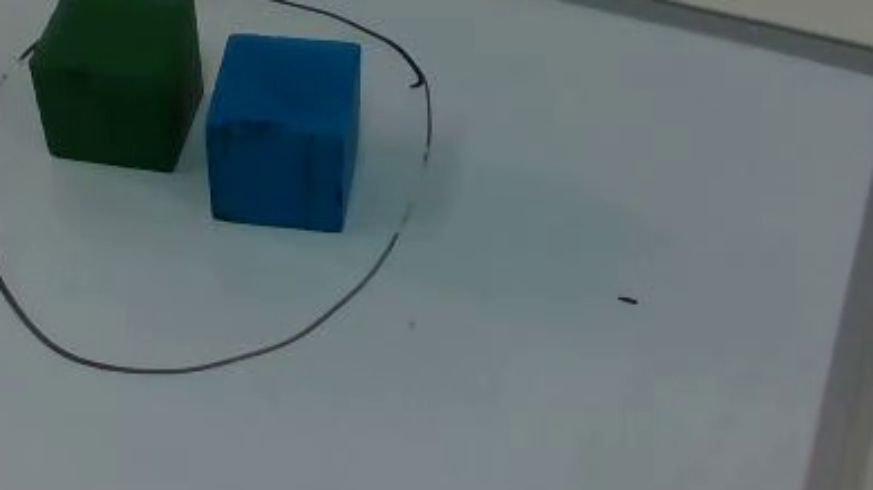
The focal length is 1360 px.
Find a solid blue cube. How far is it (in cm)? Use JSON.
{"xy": [283, 119], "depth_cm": 46.7}
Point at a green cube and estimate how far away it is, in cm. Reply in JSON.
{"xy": [119, 52], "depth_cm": 49.5}
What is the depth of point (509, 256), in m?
0.49
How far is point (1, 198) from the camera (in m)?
0.52
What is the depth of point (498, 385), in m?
0.46
